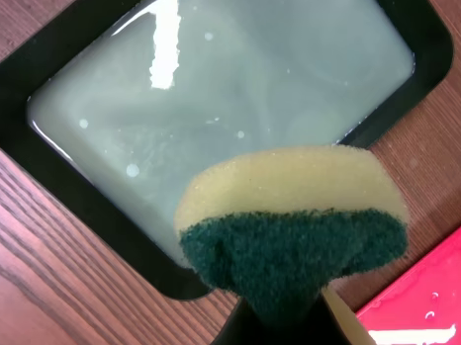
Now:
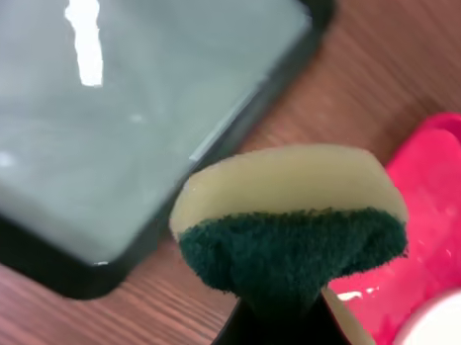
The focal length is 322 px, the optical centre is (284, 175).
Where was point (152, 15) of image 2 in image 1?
[277, 51]
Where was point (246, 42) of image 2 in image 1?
[355, 83]
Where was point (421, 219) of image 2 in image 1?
out of view
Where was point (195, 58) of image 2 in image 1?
[307, 93]
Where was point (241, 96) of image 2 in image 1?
[342, 132]
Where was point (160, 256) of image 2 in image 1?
hidden
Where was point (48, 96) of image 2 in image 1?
[178, 112]
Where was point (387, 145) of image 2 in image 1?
out of view
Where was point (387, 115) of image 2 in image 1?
out of view
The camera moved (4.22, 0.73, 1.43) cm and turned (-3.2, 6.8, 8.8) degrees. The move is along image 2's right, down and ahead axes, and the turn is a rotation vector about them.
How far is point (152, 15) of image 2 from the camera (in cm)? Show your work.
In image 1: (277, 51)
Lens distortion: small
Without the rotation = (277, 51) rotated by (3.2, -6.8, -8.8) degrees = (217, 34)
Parallax in x = 217 - 152 = 65 px
Pixels from centre = 217 - 284 = -67 px
Depth = (focal length * move right - pixels from centre * move ahead) / parallax = (322 * 4.22 - (-67) * 1.43) / 65 = (1358.84 - (-95.81)) / 65 = 1454.65 / 65 = 22.4 cm
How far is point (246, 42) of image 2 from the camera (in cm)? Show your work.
In image 1: (355, 83)
Lens distortion: small
Without the rotation = (355, 83) rotated by (3.2, -6.8, -8.8) degrees = (301, 58)
Parallax in x = 301 - 246 = 55 px
Pixels from centre = 301 - 284 = 17 px
Depth = (focal length * move right - pixels from centre * move ahead) / parallax = (322 * 4.22 - 17 * 1.43) / 55 = (1358.84 - 24.31) / 55 = 1334.53 / 55 = 24.3 cm
